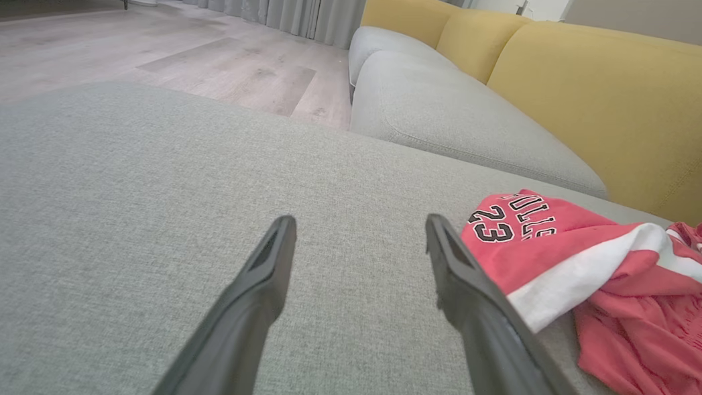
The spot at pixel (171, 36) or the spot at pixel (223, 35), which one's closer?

the spot at pixel (171, 36)

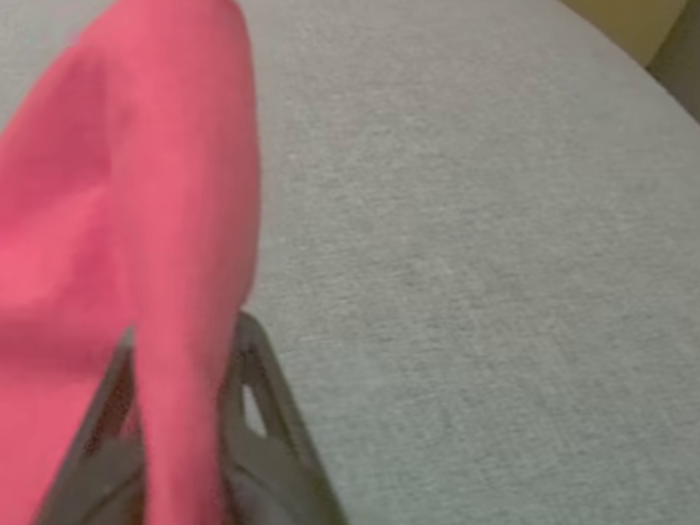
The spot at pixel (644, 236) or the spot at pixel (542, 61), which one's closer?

the spot at pixel (644, 236)

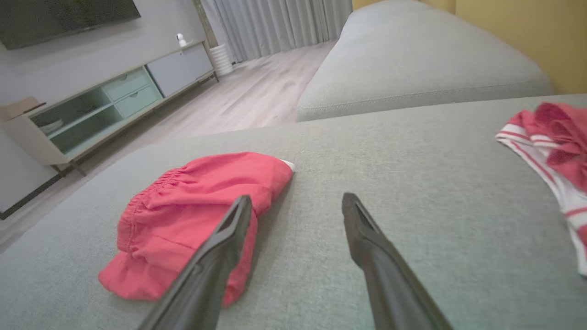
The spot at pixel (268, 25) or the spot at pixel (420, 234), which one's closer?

the spot at pixel (420, 234)

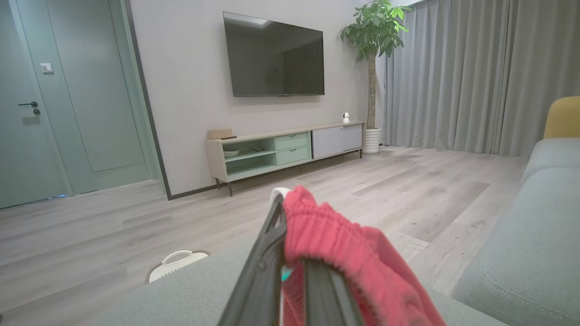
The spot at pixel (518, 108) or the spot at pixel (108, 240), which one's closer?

the spot at pixel (108, 240)

